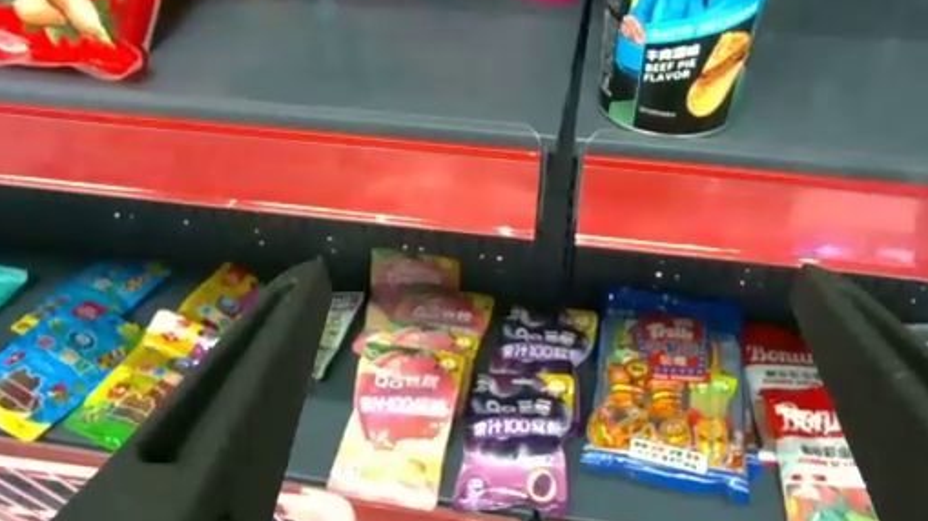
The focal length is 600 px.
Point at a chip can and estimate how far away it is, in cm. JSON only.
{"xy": [680, 15], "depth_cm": 22.7}
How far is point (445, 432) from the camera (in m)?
0.60
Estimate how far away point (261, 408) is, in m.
0.09
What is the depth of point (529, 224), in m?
0.27
